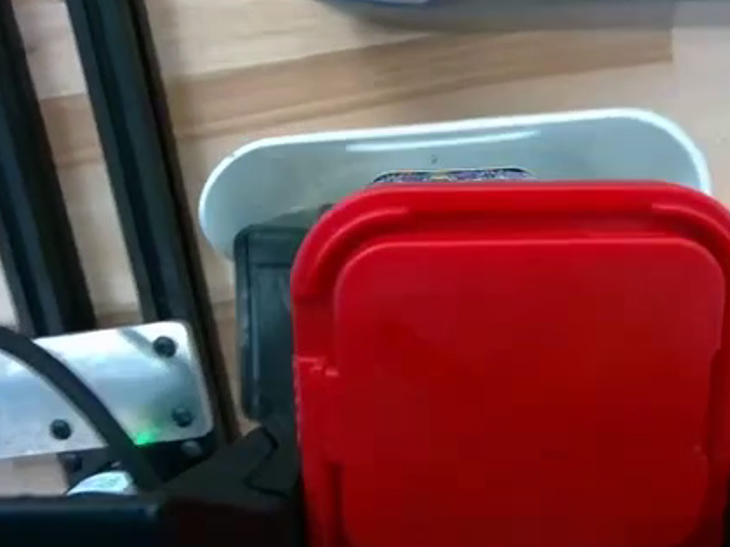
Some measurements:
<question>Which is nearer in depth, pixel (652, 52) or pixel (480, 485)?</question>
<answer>Pixel (480, 485)</answer>
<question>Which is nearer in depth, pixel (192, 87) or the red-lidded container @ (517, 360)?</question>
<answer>The red-lidded container @ (517, 360)</answer>
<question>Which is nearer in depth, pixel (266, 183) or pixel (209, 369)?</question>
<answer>Pixel (266, 183)</answer>
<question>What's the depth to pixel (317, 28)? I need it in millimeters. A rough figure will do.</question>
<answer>226 mm</answer>
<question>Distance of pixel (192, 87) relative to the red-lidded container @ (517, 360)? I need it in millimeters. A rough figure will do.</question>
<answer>219 mm</answer>
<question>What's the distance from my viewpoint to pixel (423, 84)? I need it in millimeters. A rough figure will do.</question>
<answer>223 mm</answer>
